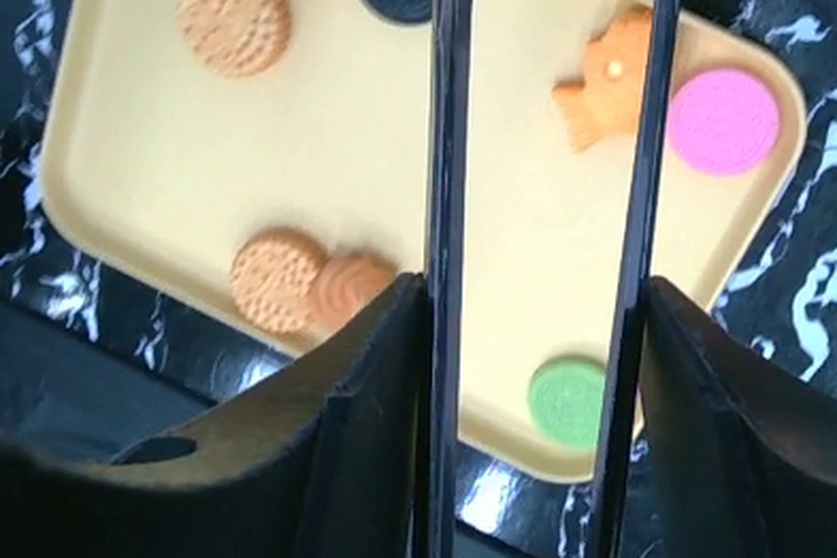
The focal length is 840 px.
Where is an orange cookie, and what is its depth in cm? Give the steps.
Position in the image: (231, 11)
Edges: (179, 18), (288, 18)
Apparent size = 288 - 179 = 109 px
Physical size: about 4.9 cm
Depth = focal length * physical size / apparent size = 840 * 4.9 / 109 = 37.8 cm
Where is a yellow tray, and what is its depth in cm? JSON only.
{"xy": [171, 160], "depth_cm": 38.9}
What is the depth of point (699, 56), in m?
0.327
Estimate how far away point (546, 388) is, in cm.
38.2
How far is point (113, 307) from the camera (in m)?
0.425
